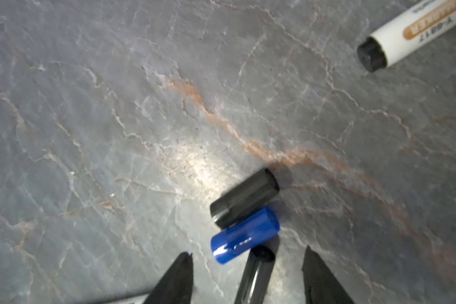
Q: How far forward along the gripper's axis does the black cap at pixel (372, 57) sit relative to the gripper's fingertips? [meters]
A: Looks like 0.031 m.
Q: To line the hand up with the black cap at pixel (372, 57), how far left or right, and how far up or down? [meters]
A: Move the gripper 0.050 m to the right and 0.072 m up.
Q: Tell me the along-axis distance from the gripper's tips to the blue pen cap at pixel (249, 233). [meters]
A: Something like 0.017 m.
Q: How far to the side of the end effector does the blue pen cap at pixel (249, 233) lie? [meters]
A: My estimate is 0.002 m to the right.
